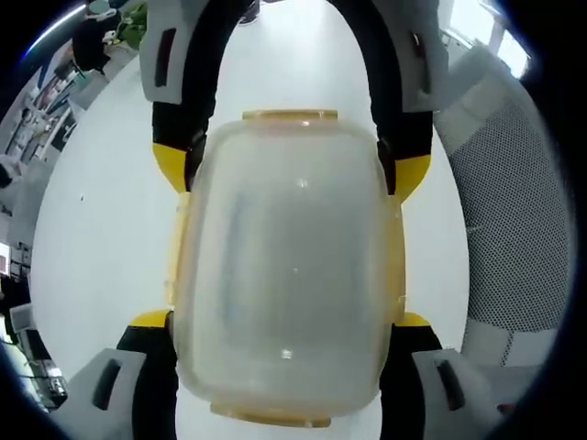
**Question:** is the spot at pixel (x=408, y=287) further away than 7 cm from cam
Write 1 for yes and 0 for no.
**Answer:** 1

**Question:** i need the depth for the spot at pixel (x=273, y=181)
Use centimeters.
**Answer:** 14.9 cm

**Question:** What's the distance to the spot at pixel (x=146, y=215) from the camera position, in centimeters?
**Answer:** 17.8 cm

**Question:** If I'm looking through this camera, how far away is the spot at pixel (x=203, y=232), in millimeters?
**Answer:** 142 mm

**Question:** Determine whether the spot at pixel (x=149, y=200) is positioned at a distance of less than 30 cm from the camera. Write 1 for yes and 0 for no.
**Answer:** 1

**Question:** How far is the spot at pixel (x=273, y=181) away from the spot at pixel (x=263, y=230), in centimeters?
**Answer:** 3.9 cm

